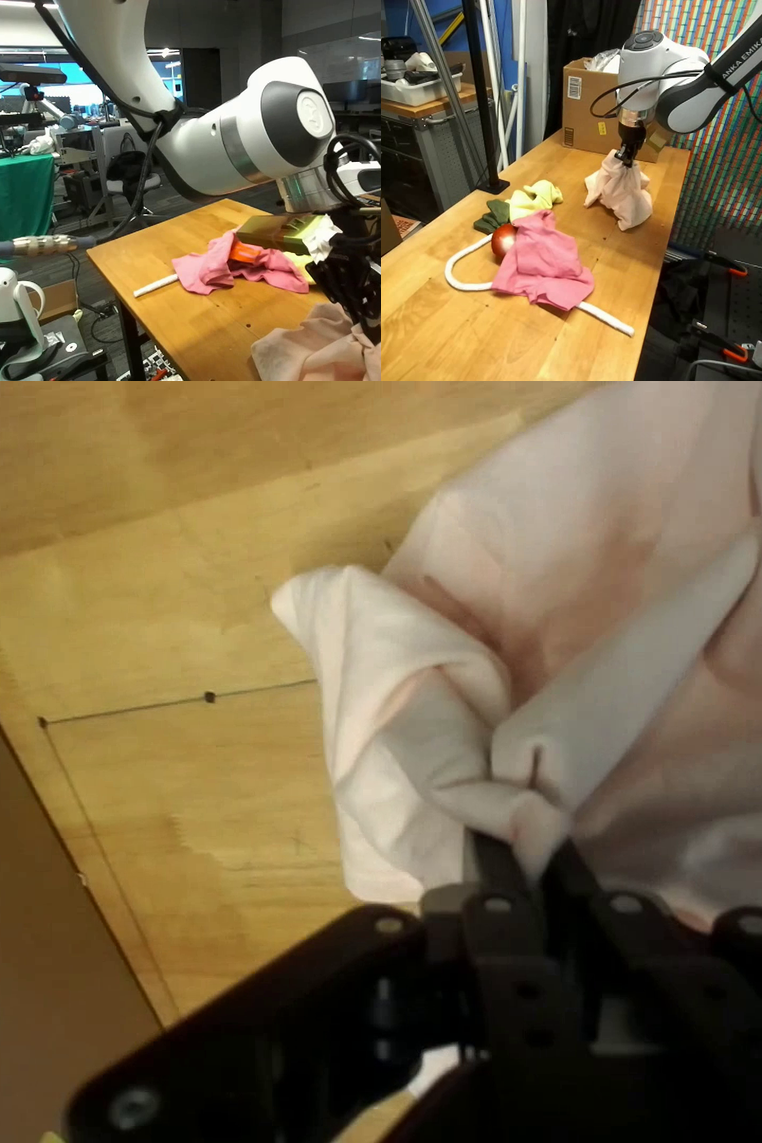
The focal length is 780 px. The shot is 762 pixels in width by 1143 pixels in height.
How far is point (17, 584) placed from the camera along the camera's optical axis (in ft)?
1.167

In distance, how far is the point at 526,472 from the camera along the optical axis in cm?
21.6

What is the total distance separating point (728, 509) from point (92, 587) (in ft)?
0.841

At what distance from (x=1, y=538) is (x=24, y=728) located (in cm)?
9.4

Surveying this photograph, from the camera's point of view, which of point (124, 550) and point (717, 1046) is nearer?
point (717, 1046)

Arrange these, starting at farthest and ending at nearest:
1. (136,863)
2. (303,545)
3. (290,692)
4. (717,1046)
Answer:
(136,863) > (290,692) > (303,545) > (717,1046)

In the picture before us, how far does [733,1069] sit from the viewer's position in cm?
8.4

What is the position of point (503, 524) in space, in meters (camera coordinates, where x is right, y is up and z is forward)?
(0.034, 0.067, 0.219)

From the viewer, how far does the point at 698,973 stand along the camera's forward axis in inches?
4.00

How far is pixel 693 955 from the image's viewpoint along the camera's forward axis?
0.107 meters

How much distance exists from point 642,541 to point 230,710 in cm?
18.9

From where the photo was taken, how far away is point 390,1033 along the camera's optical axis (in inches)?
4.74

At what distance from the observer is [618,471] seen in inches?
8.34

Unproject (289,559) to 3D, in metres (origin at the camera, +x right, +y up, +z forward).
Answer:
(-0.035, 0.077, 0.296)

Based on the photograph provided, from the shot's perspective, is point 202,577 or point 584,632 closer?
point 584,632

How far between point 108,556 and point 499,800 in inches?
9.46

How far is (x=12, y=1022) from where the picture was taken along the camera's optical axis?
357 mm

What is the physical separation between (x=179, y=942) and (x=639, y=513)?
0.314m

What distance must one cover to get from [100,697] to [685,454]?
0.269 m

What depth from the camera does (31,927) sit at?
0.380 metres

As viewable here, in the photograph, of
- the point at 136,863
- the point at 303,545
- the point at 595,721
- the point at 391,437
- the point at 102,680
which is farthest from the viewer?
the point at 136,863

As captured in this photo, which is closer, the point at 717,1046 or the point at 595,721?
the point at 717,1046

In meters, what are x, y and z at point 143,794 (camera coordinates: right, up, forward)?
(-0.116, -0.016, 0.379)
